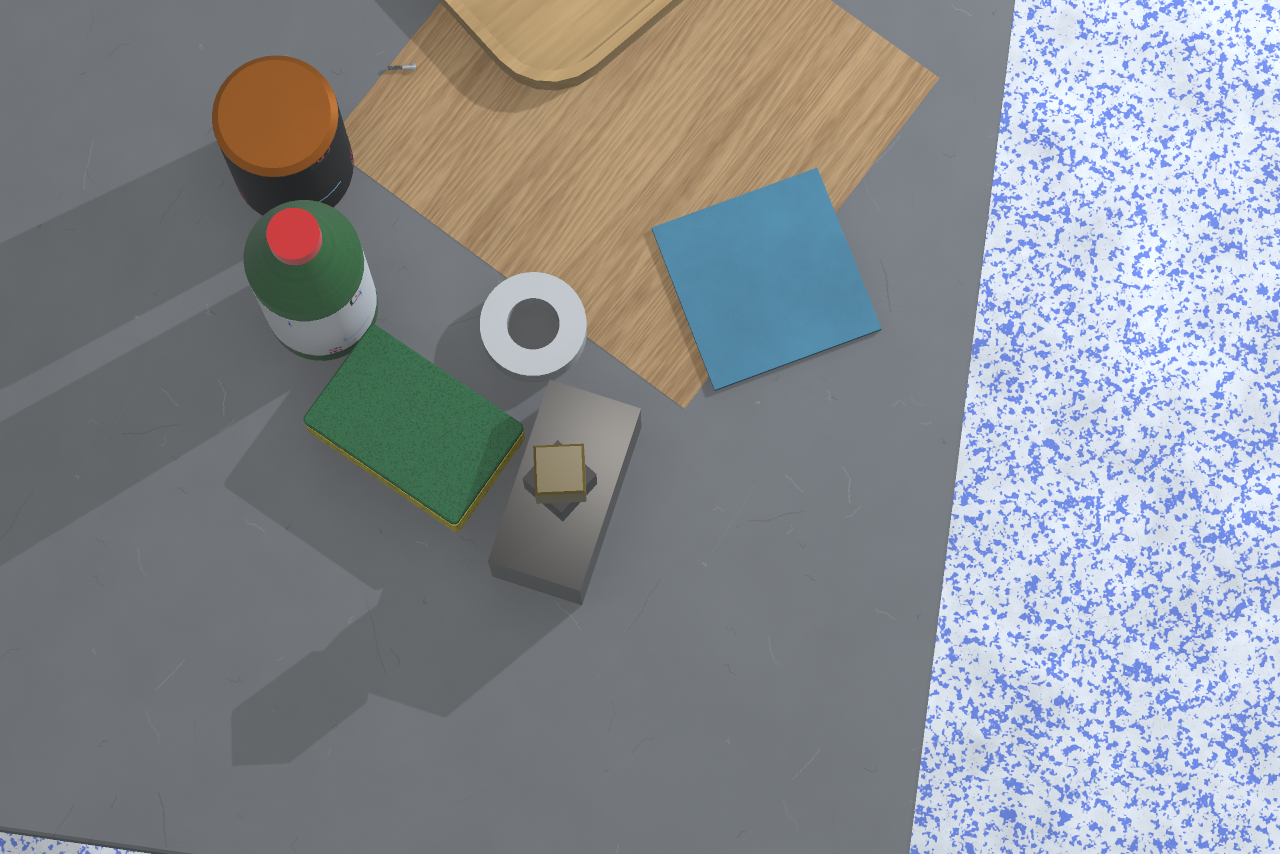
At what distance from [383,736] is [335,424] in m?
0.188

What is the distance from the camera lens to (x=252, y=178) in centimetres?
191.5

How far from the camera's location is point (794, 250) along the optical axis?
199.8 cm

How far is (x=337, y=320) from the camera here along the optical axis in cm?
190.7

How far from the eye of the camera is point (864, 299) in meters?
1.991

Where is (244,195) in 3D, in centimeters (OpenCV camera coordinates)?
(-24.0, -14.1, 198.4)

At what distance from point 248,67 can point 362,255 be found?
0.134m

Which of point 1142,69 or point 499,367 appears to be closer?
point 499,367

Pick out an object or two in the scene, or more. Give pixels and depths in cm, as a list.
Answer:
- cube [559,473]: 185.7 cm
- tile [766,279]: 199.4 cm

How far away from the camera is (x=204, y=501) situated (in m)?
1.971

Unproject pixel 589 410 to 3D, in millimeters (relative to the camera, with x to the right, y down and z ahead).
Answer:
(-30, -10, 1925)

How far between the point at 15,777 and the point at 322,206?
1.272 feet

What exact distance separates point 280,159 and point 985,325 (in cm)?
93.9

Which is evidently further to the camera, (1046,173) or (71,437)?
(1046,173)

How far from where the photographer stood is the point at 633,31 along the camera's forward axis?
79.21 inches

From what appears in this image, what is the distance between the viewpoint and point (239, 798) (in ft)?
6.345

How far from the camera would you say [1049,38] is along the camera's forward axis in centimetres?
274.6
